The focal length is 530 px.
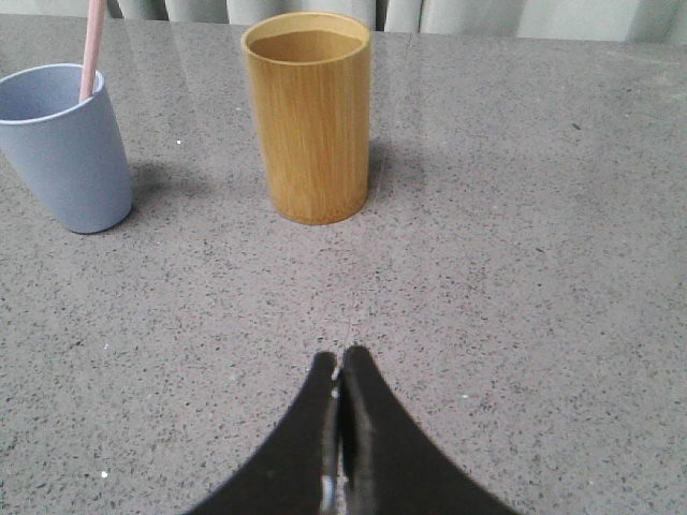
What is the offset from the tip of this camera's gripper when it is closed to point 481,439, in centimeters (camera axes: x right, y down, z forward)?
(7.0, 6.9, 15.8)

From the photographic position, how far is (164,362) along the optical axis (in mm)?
314

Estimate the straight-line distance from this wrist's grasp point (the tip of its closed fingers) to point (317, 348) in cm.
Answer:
20.4

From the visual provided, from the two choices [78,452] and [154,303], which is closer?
[78,452]

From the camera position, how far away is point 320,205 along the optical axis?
1.254ft

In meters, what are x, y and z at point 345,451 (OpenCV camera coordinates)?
(0.001, 0.036, 0.093)

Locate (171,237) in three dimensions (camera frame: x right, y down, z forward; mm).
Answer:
(-124, -5, 391)

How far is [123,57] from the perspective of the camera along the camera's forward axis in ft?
1.998

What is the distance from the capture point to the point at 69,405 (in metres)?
0.295

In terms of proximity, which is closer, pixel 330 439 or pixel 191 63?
pixel 330 439

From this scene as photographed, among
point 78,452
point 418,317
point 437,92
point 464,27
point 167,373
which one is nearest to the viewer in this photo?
point 78,452

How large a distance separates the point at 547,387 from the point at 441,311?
74mm

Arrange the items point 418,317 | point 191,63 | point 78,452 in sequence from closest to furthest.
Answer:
point 78,452
point 418,317
point 191,63

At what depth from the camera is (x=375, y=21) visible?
655 mm

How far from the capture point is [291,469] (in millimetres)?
70

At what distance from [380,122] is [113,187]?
24.4 cm

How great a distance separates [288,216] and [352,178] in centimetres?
5.6

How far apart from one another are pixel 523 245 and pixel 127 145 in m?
0.351

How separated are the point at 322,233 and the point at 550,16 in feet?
1.453

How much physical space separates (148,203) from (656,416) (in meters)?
0.369

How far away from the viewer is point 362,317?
0.334m

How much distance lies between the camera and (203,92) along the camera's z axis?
54.7 centimetres

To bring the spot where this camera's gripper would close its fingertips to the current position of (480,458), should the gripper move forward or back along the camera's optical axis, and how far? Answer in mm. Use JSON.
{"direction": "forward", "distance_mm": 151}

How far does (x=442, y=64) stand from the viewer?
57.8cm

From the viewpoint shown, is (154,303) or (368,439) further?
(154,303)

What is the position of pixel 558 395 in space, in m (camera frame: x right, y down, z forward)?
(0.120, 0.082, 0.292)

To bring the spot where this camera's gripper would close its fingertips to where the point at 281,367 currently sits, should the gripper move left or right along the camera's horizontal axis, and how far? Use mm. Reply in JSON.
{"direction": "left", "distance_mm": 37}
